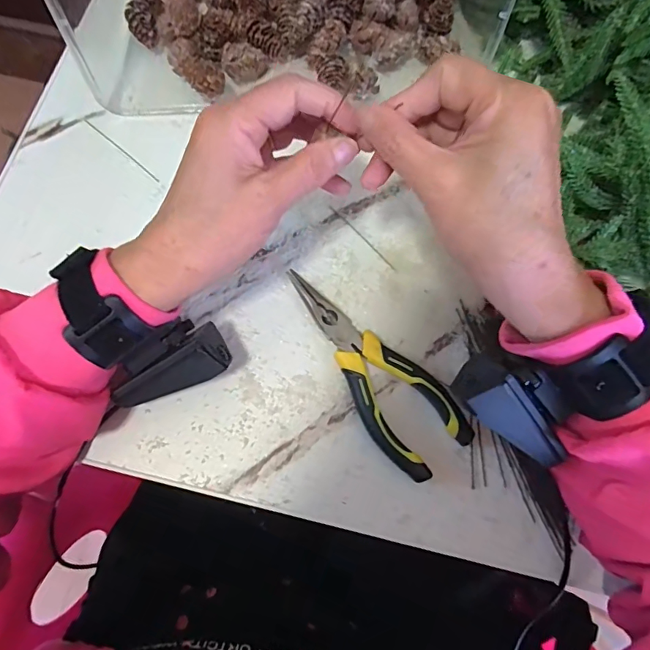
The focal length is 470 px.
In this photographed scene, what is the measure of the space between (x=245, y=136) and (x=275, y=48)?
20.1 centimetres

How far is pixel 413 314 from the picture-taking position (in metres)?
0.33

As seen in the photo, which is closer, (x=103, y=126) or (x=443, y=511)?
(x=443, y=511)

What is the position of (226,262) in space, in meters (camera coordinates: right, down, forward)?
(-0.050, -0.032, 0.240)

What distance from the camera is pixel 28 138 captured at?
0.36m

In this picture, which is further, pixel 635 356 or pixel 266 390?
pixel 266 390

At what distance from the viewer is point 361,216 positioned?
352 mm

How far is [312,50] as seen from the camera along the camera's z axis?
36.9cm

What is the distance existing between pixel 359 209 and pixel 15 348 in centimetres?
23.8

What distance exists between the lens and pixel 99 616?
0.43 m

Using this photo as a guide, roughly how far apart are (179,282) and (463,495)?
0.715 feet

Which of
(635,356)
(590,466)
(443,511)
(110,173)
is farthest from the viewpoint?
(110,173)

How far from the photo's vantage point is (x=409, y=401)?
316 millimetres

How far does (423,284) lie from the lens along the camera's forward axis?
33.9 centimetres

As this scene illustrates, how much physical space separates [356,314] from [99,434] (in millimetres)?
186

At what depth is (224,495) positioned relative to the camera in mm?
294

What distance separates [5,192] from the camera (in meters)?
0.35

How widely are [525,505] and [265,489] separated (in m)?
0.17

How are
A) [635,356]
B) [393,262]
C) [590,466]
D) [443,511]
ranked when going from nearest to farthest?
[635,356] → [590,466] → [443,511] → [393,262]

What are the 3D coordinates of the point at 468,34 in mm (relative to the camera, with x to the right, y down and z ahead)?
(124, -253, 407)

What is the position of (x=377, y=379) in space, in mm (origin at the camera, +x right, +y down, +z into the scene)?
(35, 37, 317)

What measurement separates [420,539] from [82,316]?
23.5 centimetres

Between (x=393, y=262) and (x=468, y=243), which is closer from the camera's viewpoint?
(x=468, y=243)
